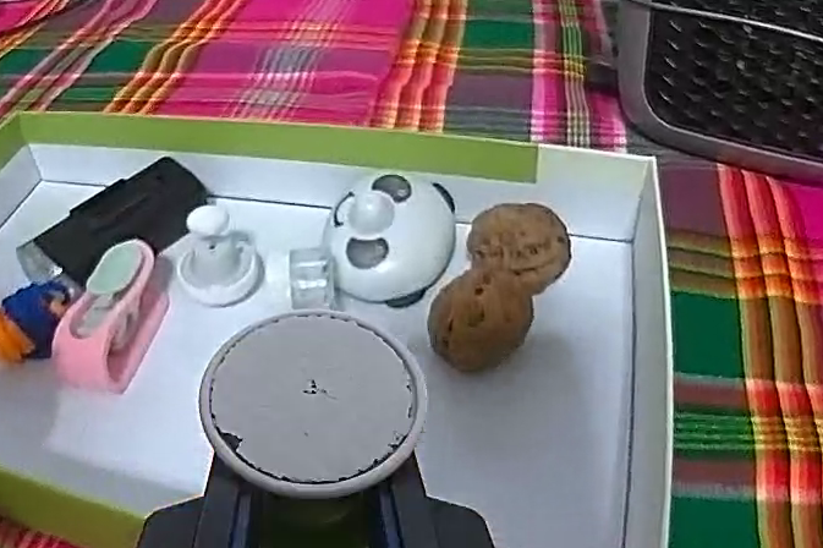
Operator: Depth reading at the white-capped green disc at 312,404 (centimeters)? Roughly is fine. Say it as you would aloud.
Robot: Eleven centimetres
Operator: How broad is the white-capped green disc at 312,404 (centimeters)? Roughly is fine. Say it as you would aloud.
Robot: Three centimetres
